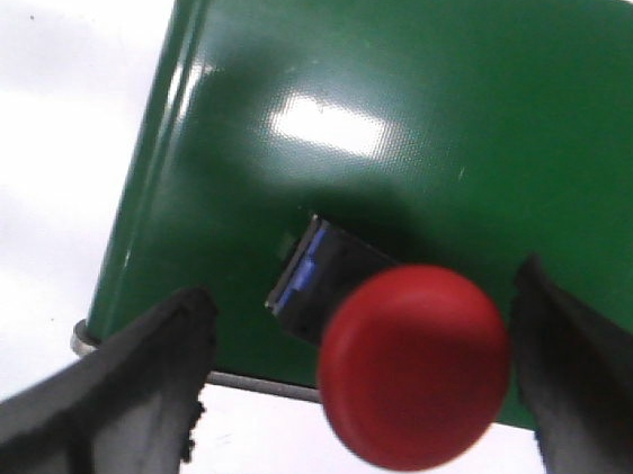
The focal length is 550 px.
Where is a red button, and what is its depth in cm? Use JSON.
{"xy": [413, 368], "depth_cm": 10.7}
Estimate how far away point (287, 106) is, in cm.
16.7
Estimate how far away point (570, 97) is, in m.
0.18
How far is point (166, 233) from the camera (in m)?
0.17
